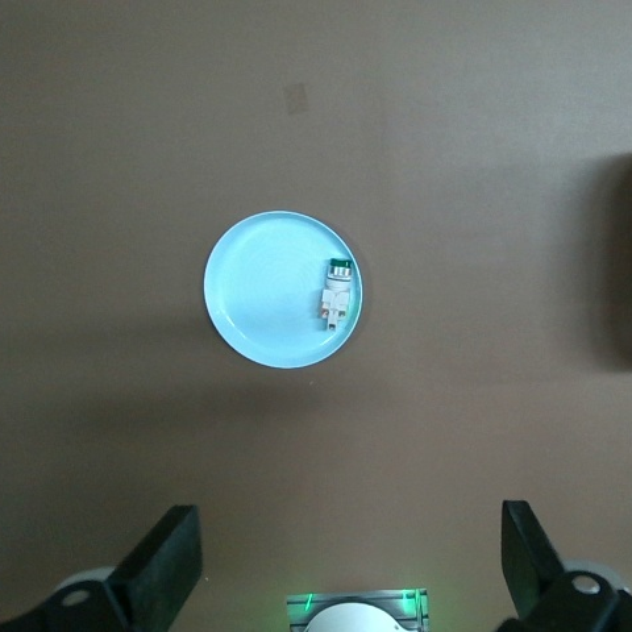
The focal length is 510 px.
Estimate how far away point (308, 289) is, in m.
0.605
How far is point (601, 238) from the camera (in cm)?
58.7
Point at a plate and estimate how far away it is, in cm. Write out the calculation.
Position in the image: (269, 262)
Edge pixels: (204, 289), (361, 289)
Span in pixels = 361 - 204 = 157 px
Physical span ≈ 18.5 cm
Distance = focal length · physical span / span in pixels = 510 · 18.5 / 157 = 60.1 cm
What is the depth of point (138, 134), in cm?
57.1
